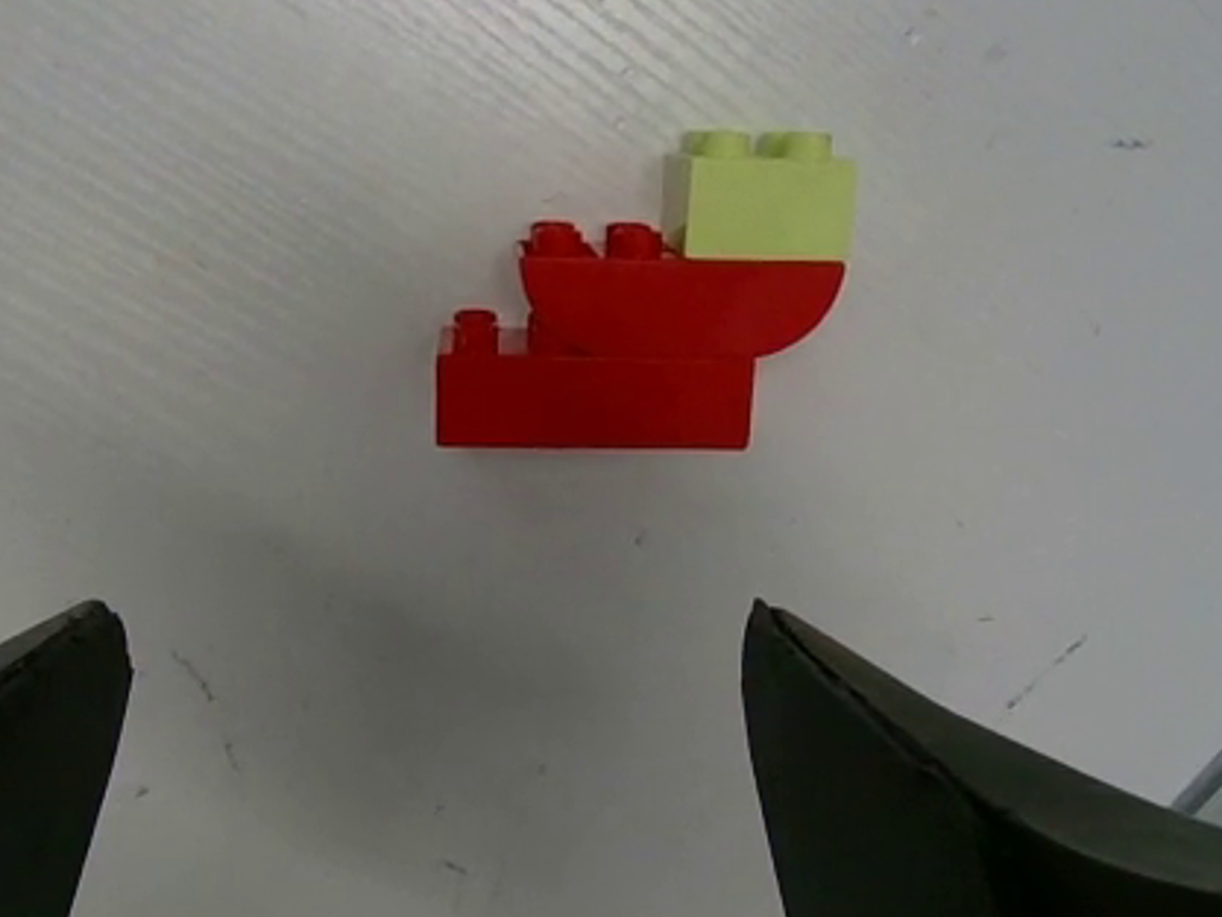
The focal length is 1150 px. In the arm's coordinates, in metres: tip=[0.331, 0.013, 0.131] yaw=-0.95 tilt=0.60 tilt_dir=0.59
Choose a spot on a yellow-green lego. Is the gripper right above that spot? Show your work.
Yellow-green lego: pixel (778, 197)
Where the gripper would land: (442, 459)
Error right in the picture ~ 0.063 m
Error up in the picture ~ 0.052 m
Picture right, in the arm's axes = (cos(yaw), sin(yaw)) = (cos(-0.95), sin(-0.95)) = (0.582, -0.813)
Picture up, in the arm's axes = (-sin(yaw), cos(yaw)) = (0.813, 0.582)
Move = error right * picture right + error up * picture up = 0.063 * (0.582, -0.813) + 0.052 * (0.813, 0.582) = (0.079, -0.021) m
New position = tip + move = (0.331, 0.013) + (0.079, -0.021) = (0.410, -0.008) m
Distance to move = sqrt(0.079**2 + (-0.021)**2) = 0.082 m
Lined up (within 0.02 m)? 0.082 >= 0.02, so no
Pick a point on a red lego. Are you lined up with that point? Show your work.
Red lego: pixel (511, 388)
Where the gripper would land: (442, 459)
Error right in the picture ~ 0.013 m
Error up in the picture ~ 0.015 m
Picture right, in the arm's axes = (cos(yaw), sin(yaw)) = (cos(-0.95), sin(-0.95)) = (0.582, -0.813)
Picture up, in the arm's axes = (-sin(yaw), cos(yaw)) = (0.813, 0.582)
Move = error right * picture right + error up * picture up = 0.013 * (0.582, -0.813) + 0.015 * (0.813, 0.582) = (0.020, -0.002) m
New position = tip + move = (0.331, 0.013) + (0.020, -0.002) = (0.351, 0.011) m
Distance to move = sqrt(0.020**2 + (-0.002)**2) = 0.02010 m
Lined up (within 0.02 m)? 0.02010 >= 0.02, so no
